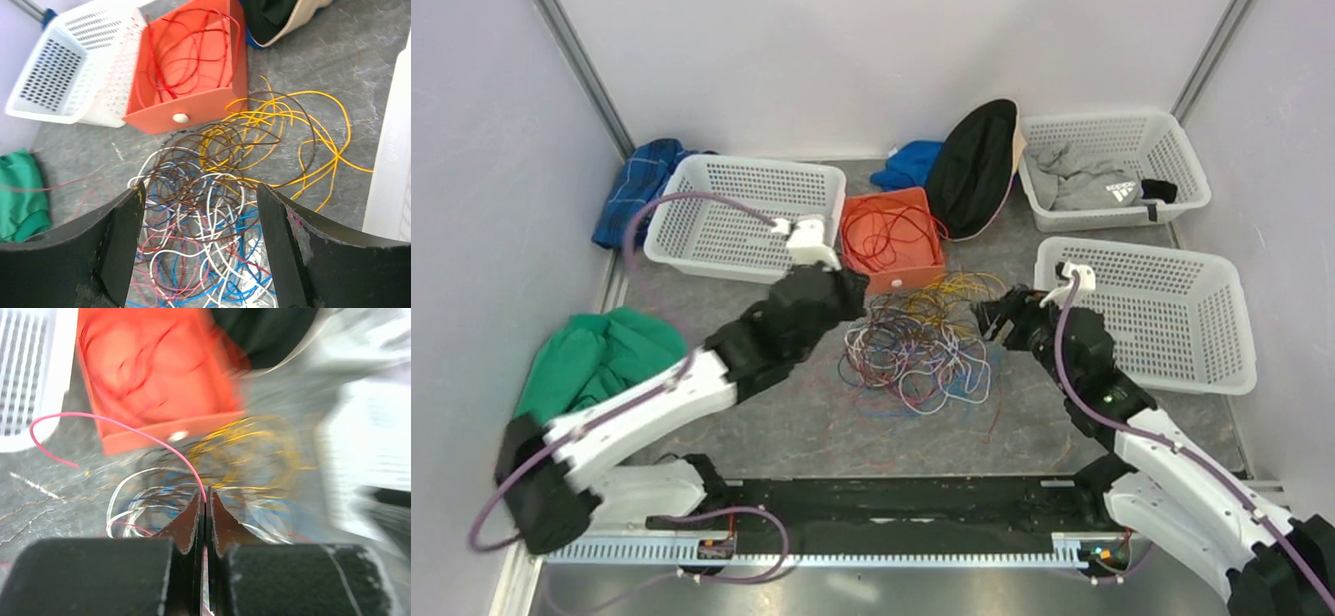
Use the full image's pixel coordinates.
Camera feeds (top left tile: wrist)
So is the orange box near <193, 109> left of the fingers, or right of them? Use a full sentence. For alignment with the orange box near <193, 109>, the direction of travel is left.
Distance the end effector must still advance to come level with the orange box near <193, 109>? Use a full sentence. Depth-wise, along the approach, the orange box near <193, 109> lies in front of the fingers by 19 centimetres.
